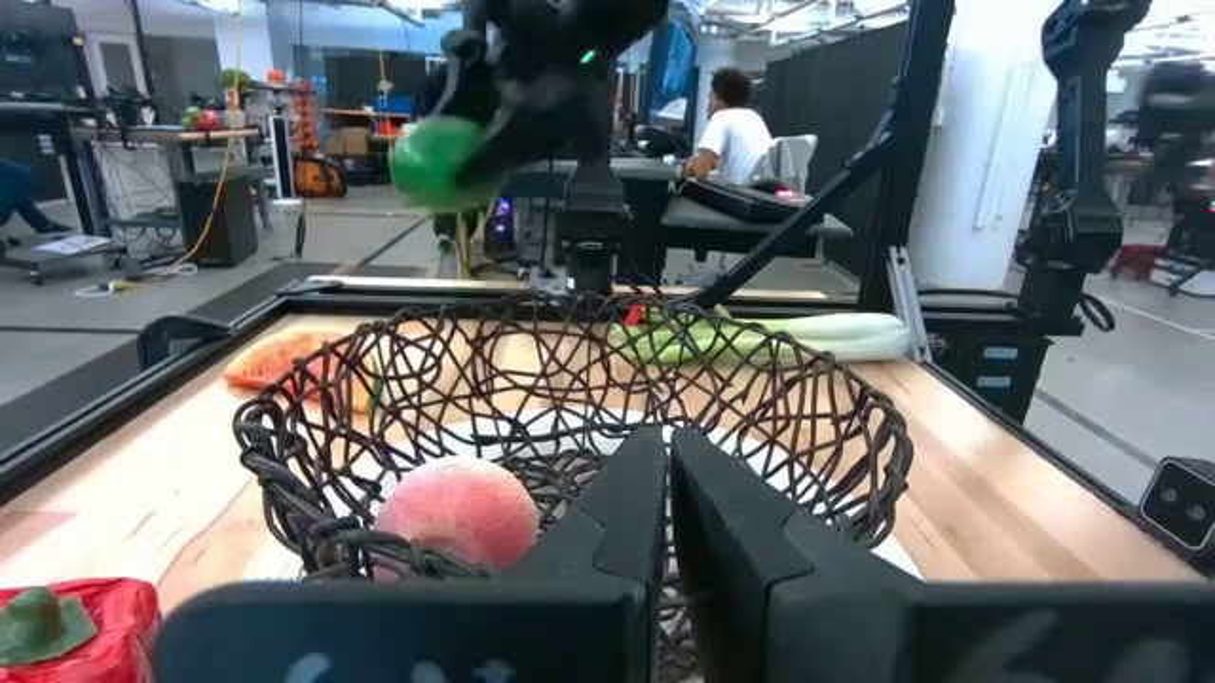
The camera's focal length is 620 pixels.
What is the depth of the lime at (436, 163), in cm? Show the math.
Actual size ≈ 5.4 cm
Opposite edges: (390, 169), (467, 160)
Size in pixels = √((467 − 390)² + (169 − 160)²) = 78 px
Depth = focal length × actual size / size in pixels = 620 × 5.4 / 78 = 42.9 cm
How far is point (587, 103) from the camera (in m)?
0.415
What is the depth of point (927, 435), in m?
0.543
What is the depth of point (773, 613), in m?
0.057
